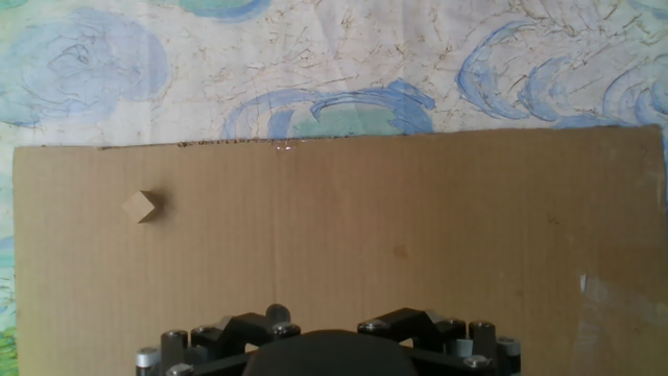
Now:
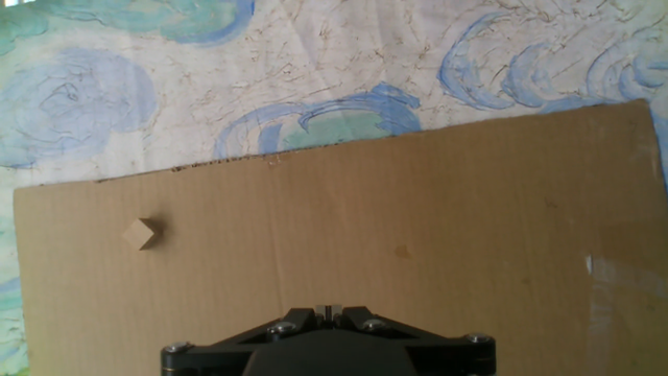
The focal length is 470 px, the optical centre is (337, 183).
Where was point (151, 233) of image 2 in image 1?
[152, 207]
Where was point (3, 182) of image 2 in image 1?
[4, 139]
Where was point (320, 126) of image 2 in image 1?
[332, 117]
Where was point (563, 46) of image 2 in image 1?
[584, 63]
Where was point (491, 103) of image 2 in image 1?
[506, 113]
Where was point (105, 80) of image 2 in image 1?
[118, 46]
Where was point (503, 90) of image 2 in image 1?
[519, 100]
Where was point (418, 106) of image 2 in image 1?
[432, 107]
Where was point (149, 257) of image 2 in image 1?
[147, 231]
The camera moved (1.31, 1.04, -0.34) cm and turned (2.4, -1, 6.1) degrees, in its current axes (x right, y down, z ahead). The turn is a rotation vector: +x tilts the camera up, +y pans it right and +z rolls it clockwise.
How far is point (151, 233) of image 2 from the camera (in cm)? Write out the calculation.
In image 1: (152, 207)
Lens distortion: small
With the camera's turn undone = (152, 207) rotated by (-2.4, 1, -6.1) degrees = (165, 246)
Shift in x = 165 - 151 = 14 px
Pixels from centre = 165 - 337 = -172 px
Depth = (focal length * move right - pixels from centre * move ahead) / shift = (470 * 1.31 - (-172) * (-0.34)) / 14 = (615.7 - 58.48) / 14 = 557.22 / 14 = 39.8 cm
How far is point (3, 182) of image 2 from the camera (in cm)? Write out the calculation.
In image 1: (4, 139)
Lens distortion: small
With the camera's turn undone = (4, 139) rotated by (-2.4, 1, -6.1) degrees = (15, 194)
Shift in x = 15 - 3 = 12 px
Pixels from centre = 15 - 337 = -322 px
Depth = (focal length * move right - pixels from centre * move ahead) / shift = (470 * 1.31 - (-322) * (-0.34)) / 12 = (615.7 - 109.48) / 12 = 506.22 / 12 = 42.2 cm
